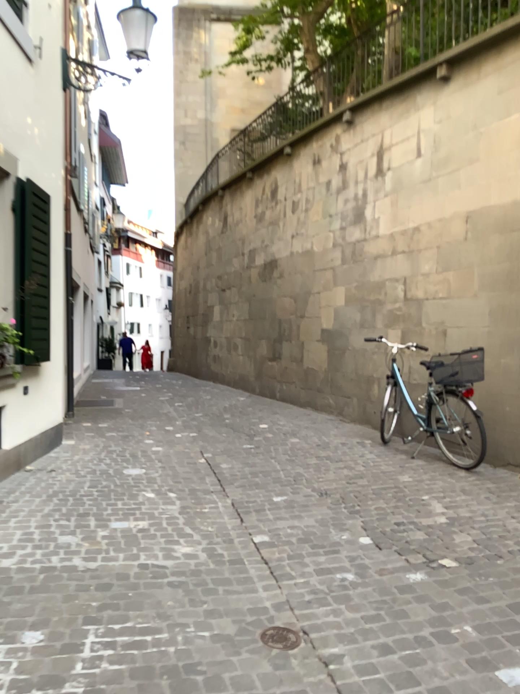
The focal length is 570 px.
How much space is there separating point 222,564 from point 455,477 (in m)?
2.37

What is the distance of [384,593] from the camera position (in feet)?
8.95

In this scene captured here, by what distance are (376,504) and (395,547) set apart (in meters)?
0.76

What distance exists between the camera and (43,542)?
3.19m

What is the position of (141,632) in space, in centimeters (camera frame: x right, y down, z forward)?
(-48, 120, 233)

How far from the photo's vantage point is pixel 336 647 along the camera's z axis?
7.55 ft

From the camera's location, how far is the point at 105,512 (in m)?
3.73

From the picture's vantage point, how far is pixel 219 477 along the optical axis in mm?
4750

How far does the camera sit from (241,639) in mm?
2332

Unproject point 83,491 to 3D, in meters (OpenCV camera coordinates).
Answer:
(-1.27, 1.10, 4.14)

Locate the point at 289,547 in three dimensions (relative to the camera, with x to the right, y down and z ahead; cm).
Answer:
(18, 121, 331)

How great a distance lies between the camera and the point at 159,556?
3111mm

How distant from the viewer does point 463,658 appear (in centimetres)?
221

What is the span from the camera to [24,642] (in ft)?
7.26
